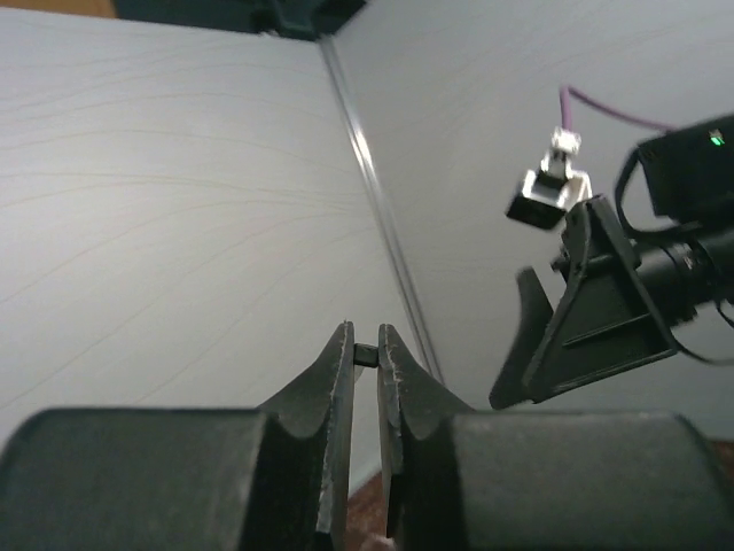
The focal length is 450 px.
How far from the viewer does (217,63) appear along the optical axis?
32.32 inches

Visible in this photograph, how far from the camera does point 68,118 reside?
0.64 meters

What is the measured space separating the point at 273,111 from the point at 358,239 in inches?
12.52

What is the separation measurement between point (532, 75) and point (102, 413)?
2.760 ft

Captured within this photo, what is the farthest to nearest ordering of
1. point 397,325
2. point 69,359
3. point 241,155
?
point 397,325 > point 241,155 > point 69,359

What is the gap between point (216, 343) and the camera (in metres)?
0.75

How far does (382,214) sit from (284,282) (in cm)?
31.5

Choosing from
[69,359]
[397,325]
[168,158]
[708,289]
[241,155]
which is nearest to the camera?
[708,289]

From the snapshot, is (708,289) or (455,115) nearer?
(708,289)

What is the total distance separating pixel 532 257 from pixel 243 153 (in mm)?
575

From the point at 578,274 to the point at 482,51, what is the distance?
0.67 m

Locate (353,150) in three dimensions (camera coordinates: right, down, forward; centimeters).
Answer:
(-3.4, -29.1, 103.8)

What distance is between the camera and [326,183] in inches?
38.08

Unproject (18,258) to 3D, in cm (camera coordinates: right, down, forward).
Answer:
(-45.8, -2.4, 58.2)

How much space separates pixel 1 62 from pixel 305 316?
1.932 ft

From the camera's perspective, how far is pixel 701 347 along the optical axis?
2.211 ft

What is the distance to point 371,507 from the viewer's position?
0.79m

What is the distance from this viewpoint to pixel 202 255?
754mm

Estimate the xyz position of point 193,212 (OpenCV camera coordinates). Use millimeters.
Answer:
(-295, -108, 753)

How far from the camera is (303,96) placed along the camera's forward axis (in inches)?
37.66

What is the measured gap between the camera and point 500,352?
0.96 metres

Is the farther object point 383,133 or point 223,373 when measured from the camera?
point 383,133
